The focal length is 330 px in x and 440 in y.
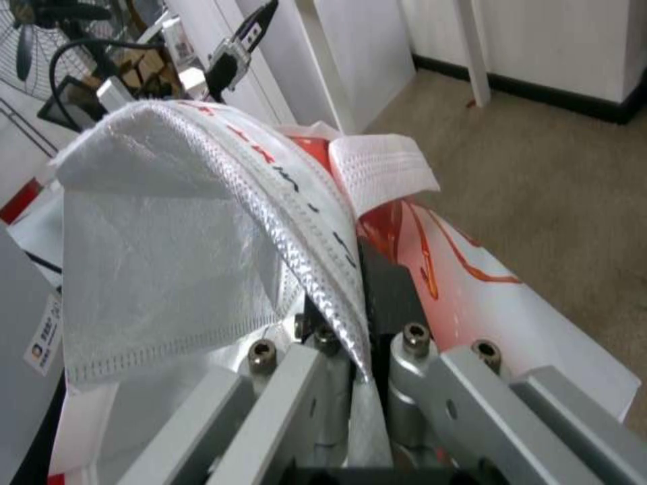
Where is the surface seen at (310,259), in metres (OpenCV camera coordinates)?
(-0.004, 0.003, 0.095)

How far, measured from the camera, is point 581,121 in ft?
3.178

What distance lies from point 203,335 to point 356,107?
1.440 m

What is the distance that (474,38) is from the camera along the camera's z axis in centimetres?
110.5

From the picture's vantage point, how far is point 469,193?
1.056 metres

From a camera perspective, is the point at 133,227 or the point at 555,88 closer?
the point at 133,227

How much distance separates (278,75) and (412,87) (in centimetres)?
63.2

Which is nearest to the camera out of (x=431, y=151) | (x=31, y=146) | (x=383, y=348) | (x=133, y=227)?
(x=383, y=348)

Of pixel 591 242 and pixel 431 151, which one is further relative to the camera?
pixel 431 151

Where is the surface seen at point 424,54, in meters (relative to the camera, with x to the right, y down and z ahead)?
(0.454, -0.657, 1.496)

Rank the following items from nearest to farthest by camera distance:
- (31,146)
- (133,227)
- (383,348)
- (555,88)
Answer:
1. (383,348)
2. (133,227)
3. (555,88)
4. (31,146)

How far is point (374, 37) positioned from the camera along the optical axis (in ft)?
4.712

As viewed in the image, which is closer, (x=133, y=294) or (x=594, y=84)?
(x=133, y=294)

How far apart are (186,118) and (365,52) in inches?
58.07

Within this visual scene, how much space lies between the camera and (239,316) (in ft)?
0.651

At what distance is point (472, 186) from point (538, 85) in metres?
0.331

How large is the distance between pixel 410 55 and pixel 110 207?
1606 mm

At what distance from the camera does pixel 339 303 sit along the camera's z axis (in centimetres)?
9.4

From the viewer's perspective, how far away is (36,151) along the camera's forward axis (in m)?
2.816

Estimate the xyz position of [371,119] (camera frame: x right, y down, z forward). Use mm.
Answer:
(224, -452, 1575)

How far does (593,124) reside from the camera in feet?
3.088

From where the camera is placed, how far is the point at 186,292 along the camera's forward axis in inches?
7.56

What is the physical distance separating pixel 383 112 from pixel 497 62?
52.9cm
